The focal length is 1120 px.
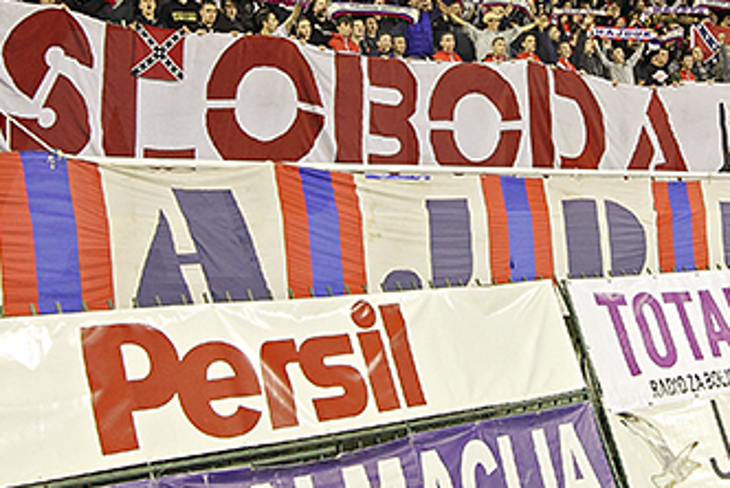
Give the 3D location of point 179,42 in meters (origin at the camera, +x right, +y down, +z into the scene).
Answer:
(-1.57, -1.72, 9.57)

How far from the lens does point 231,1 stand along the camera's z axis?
1232cm

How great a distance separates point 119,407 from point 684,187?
6.08m

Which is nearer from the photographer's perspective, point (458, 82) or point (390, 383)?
point (390, 383)

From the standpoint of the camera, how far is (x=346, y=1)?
14.5 metres

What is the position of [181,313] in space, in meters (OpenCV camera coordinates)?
(-0.88, 0.33, 5.57)

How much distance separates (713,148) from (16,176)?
28.2 ft

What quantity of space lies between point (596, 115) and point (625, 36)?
4.38 m

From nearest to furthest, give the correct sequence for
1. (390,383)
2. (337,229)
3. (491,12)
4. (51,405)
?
(51,405), (390,383), (337,229), (491,12)

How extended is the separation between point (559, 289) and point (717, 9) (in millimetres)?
17111

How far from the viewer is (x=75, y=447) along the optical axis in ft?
16.1

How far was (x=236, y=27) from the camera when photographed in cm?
1195

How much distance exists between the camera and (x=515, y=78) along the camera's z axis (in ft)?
37.4

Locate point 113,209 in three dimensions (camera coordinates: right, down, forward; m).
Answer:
(-1.50, -0.22, 6.90)

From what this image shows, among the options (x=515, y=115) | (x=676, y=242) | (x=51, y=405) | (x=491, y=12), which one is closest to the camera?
(x=51, y=405)

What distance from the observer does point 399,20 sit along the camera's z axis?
1353cm

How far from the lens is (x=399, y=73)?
10747 mm

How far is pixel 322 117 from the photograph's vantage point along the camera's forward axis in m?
10.3

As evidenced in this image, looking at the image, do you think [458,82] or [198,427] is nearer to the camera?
[198,427]

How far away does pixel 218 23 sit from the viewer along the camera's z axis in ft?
38.6

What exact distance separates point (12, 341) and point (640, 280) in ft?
13.8

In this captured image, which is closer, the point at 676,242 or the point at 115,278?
the point at 115,278

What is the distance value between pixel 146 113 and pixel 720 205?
5078 mm
